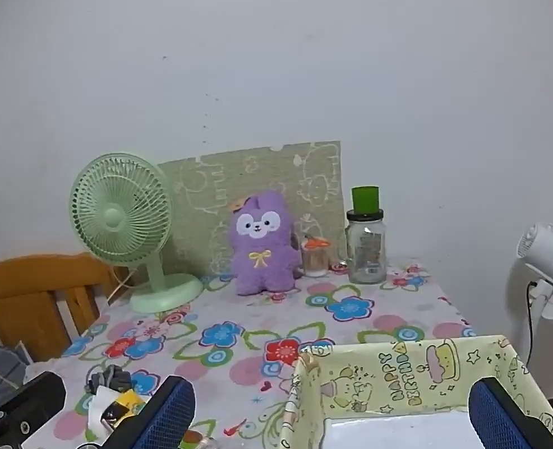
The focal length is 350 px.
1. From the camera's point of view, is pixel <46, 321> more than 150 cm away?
nope
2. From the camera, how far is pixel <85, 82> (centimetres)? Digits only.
75.6
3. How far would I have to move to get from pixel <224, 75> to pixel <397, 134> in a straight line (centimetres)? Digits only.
41.2
